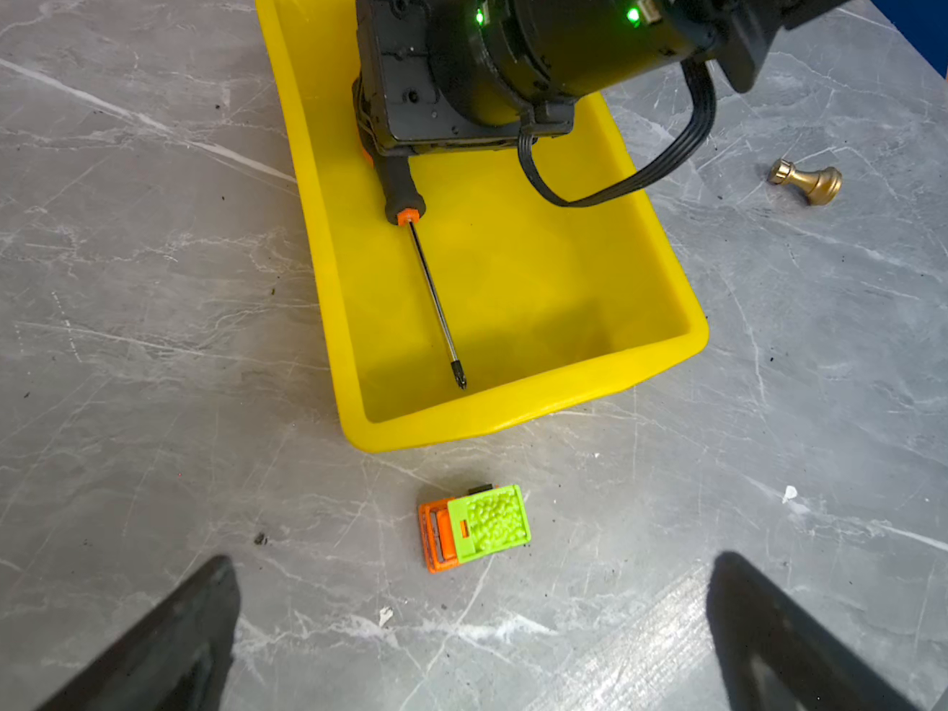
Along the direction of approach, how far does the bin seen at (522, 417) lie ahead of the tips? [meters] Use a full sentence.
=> In the gripper's forward direction, the gap from the tips to the bin seen at (522, 417) measures 0.101 m.
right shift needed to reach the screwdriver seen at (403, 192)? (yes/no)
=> No
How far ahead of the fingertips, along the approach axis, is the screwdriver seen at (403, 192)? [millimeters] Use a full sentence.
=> The forward distance from the fingertips along the approach axis to the screwdriver seen at (403, 192) is 227 mm.
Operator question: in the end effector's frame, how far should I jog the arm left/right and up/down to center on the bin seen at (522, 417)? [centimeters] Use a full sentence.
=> The alignment correction needed for the bin seen at (522, 417) in the end effector's frame is 1.9 cm to the right and 4.2 cm down.
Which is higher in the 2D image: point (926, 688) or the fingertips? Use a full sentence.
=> The fingertips are higher in the 2D image.
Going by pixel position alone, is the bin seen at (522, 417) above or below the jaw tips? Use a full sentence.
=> In the camera image, the bin seen at (522, 417) is above the jaw tips.
